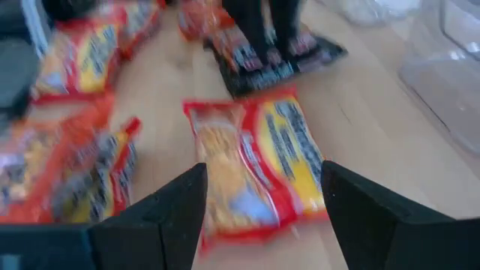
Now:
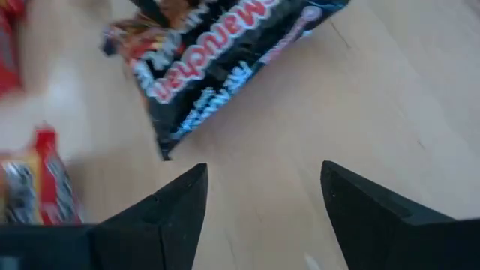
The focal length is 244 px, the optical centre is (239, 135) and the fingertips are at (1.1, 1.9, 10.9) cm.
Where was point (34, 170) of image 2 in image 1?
[120, 143]
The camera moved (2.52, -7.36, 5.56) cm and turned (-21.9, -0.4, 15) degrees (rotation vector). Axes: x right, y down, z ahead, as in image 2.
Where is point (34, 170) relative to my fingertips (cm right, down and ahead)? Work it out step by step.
Match in image 1: (120, 143)
Lens distortion: small
Without the rotation = (120, 143) rotated by (21.9, 0.4, -15) degrees = (112, 80)
Disparity in y = 80 - 170 = -90 px
Pixels from centre = 80 - 135 = -55 px
Depth = (focal length * move down - pixels from centre * move ahead) / disparity = (244 * (-7.36) - (-55) * 5.56) / (-90) = (-1795.84 - (-305.8)) / (-90) = -1490.04 / (-90) = 16.6 cm
Right of the camera ~ -14.1 cm
Down from the camera ~ 2.4 cm
Offset = (right, down, depth) - fingertips = (-14.1, 2.4, 16.6) - (1.1, 1.9, 10.9) = (-15.2, 0.5, 5.7) cm
Would closing now pinch that exact spot? no
